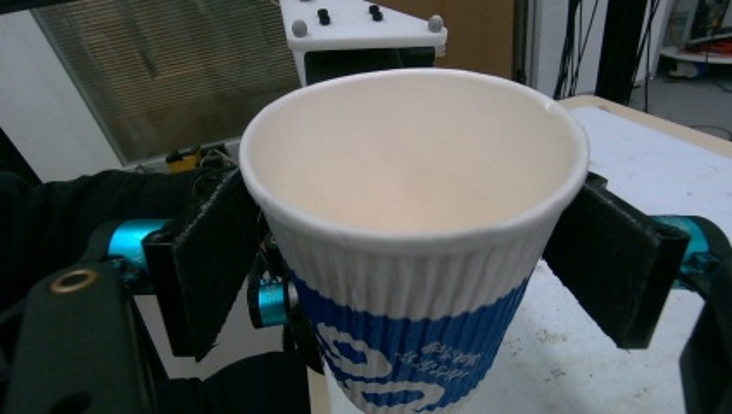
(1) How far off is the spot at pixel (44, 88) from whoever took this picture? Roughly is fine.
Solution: ~2.0 metres
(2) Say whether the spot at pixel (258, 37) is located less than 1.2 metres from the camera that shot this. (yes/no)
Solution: No
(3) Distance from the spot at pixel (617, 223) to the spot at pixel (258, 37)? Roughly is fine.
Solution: ~2.5 metres
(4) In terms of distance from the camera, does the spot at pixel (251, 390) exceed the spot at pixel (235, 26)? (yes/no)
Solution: No
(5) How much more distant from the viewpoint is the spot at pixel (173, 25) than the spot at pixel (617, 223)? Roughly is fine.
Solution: ~2.0 metres
